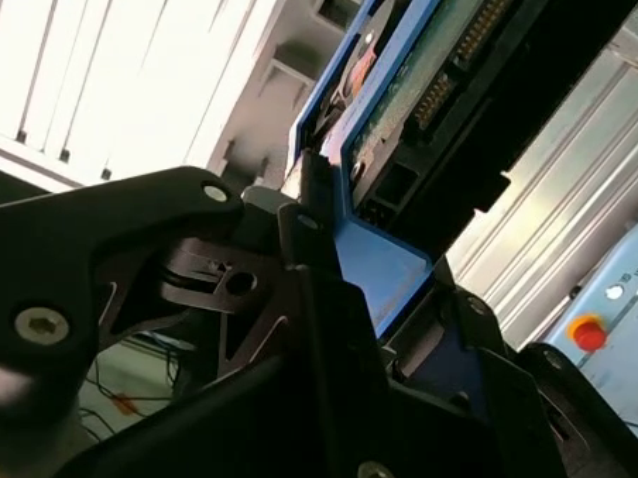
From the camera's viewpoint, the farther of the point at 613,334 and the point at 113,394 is the point at 113,394.
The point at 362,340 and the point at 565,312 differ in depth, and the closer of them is the point at 362,340.
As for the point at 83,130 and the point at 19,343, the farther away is the point at 83,130.
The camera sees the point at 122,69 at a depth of 477 mm.
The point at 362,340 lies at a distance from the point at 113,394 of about 1682 mm.
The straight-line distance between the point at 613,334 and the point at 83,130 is 556 mm.
